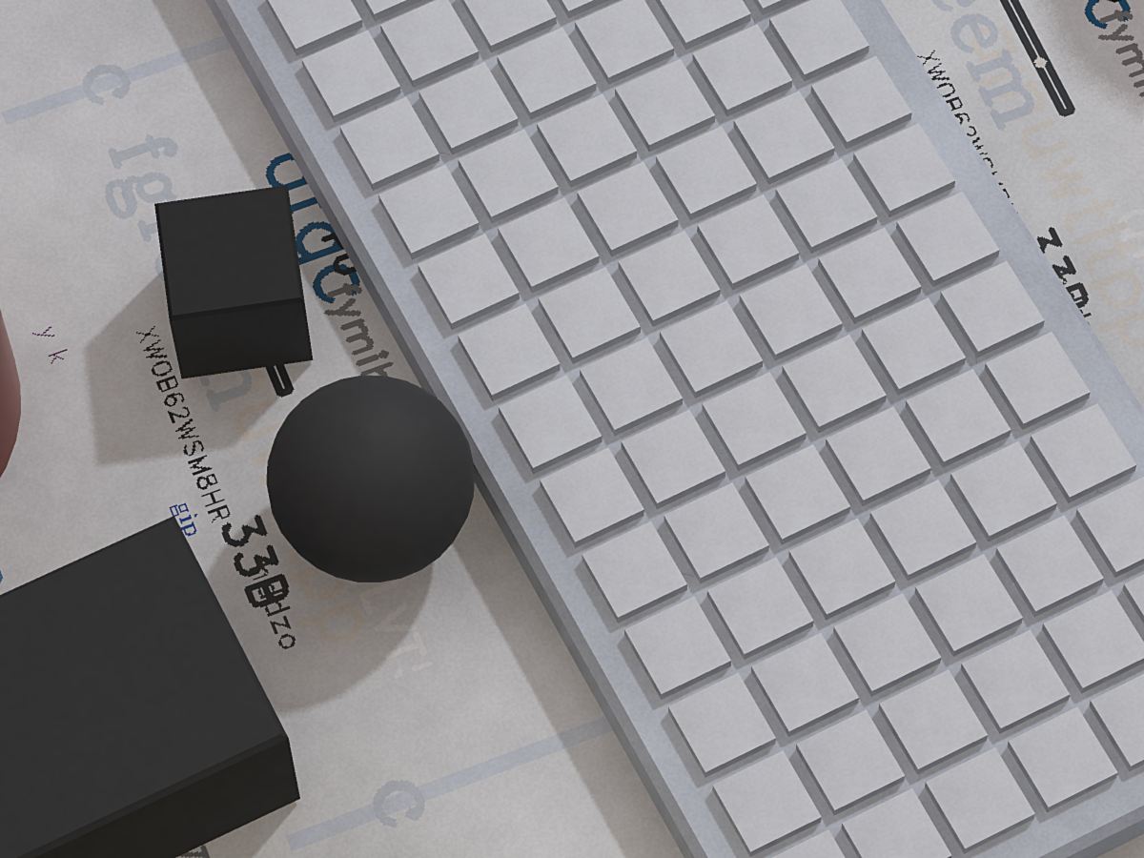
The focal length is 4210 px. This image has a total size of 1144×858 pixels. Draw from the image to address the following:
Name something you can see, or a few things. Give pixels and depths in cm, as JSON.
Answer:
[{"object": "block", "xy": [233, 281], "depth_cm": 88.0}]

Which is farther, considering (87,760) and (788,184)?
(788,184)

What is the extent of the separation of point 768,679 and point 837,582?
0.03m

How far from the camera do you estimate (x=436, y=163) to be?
90.8cm

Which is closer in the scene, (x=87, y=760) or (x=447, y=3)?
(x=87, y=760)

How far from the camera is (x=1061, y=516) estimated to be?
87.0 centimetres

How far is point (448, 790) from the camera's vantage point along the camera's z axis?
86.0 cm

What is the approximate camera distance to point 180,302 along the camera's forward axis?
878mm

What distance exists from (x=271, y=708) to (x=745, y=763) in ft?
0.32

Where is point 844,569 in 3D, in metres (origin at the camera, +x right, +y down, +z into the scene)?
(0.056, 0.029, 0.862)

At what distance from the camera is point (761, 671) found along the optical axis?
0.85 m

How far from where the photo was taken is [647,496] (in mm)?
873

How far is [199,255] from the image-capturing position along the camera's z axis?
882mm

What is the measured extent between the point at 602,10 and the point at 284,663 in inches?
6.39

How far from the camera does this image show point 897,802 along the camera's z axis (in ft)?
2.75

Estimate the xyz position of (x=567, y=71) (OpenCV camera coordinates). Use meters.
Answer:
(-0.001, -0.078, 0.914)

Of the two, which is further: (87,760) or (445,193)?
(445,193)
